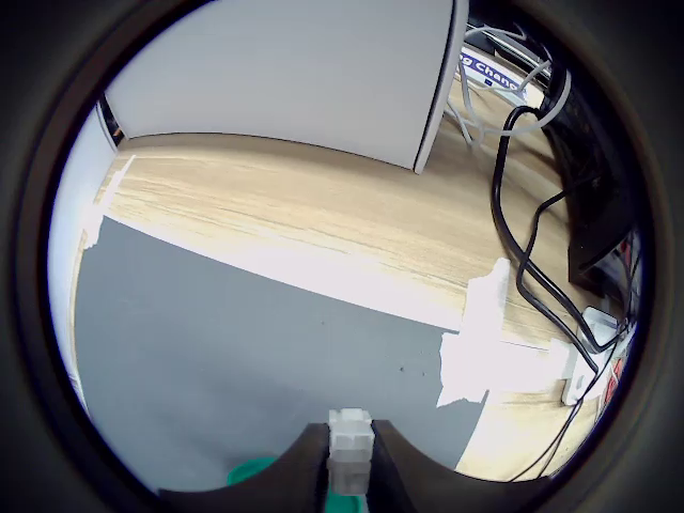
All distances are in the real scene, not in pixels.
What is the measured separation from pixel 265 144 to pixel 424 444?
0.23m

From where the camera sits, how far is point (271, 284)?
0.543 feet

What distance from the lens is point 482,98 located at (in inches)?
8.83

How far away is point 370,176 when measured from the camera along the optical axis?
18.7 cm

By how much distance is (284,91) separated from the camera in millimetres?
147

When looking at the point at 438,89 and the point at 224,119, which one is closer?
the point at 438,89

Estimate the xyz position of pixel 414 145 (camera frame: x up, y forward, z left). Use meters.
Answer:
(0.072, 0.166, -0.041)

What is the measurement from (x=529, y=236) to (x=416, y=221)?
9.0 cm

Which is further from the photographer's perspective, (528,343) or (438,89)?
(528,343)

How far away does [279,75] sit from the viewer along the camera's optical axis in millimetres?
133

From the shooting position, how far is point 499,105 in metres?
0.22

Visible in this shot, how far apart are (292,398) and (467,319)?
10.8 cm

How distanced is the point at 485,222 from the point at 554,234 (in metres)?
0.07

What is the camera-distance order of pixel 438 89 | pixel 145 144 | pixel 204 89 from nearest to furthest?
1. pixel 438 89
2. pixel 204 89
3. pixel 145 144

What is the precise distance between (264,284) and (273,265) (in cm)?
1.2

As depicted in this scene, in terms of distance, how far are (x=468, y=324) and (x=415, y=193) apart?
0.286 ft

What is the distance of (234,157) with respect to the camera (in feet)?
0.64

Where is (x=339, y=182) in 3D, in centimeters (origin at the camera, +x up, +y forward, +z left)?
(5.2, 18.6, 0.4)

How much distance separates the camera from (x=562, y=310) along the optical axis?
0.16 m

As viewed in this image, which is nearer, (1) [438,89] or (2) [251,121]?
(1) [438,89]

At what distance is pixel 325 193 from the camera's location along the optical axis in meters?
0.18

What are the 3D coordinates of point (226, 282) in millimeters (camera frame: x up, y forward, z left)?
(-10, 166, 70)

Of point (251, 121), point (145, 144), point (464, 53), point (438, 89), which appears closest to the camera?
point (438, 89)
